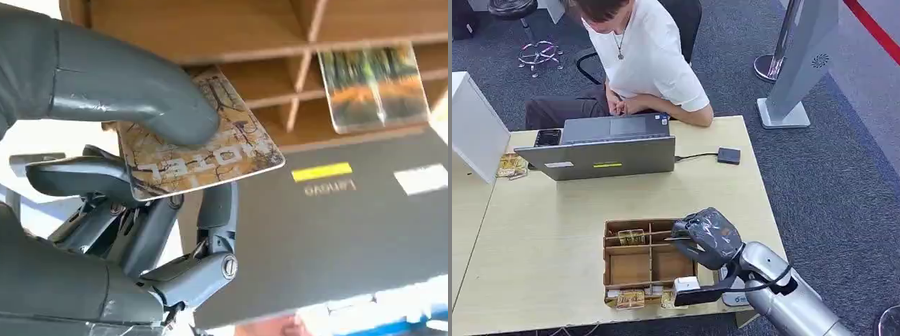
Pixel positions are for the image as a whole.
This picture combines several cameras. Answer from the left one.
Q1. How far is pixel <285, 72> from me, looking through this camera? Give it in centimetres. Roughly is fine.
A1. approx. 18 cm

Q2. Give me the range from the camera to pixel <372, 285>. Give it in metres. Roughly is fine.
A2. approx. 0.31 m

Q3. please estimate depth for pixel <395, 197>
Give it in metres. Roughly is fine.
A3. approx. 0.37 m

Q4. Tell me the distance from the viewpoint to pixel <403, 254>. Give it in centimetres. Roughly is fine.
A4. approx. 33 cm

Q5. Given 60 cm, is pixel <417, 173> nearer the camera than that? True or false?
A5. true

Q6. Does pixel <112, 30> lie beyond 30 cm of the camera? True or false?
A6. false

